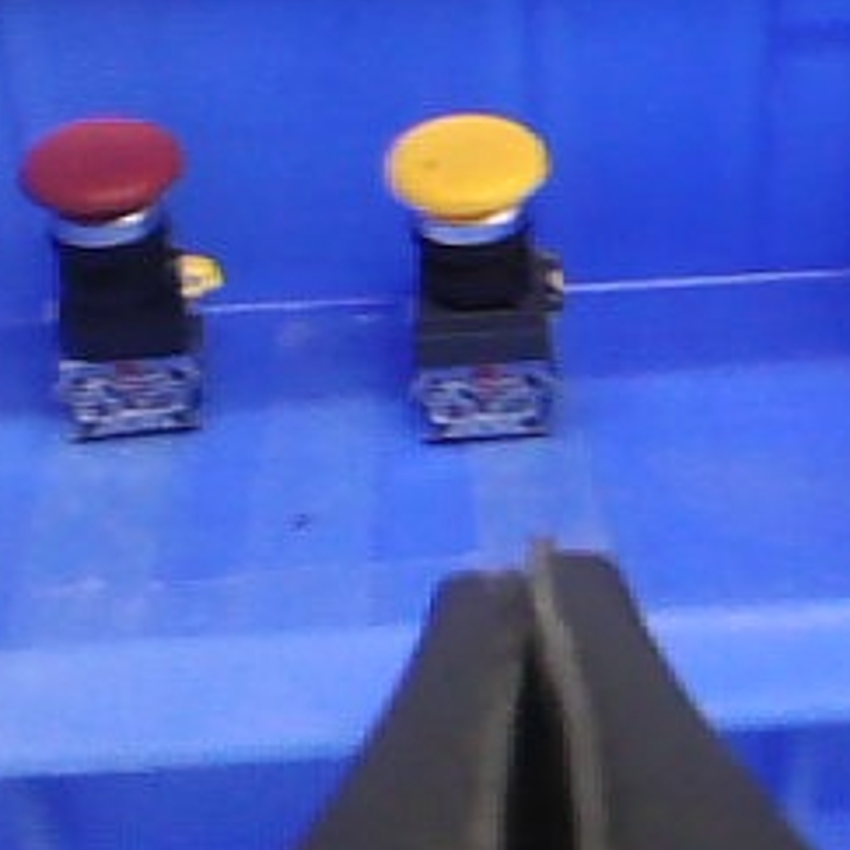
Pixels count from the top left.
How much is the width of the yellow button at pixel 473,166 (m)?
0.038
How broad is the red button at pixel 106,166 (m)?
0.037
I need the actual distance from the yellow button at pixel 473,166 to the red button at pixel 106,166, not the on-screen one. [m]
0.088
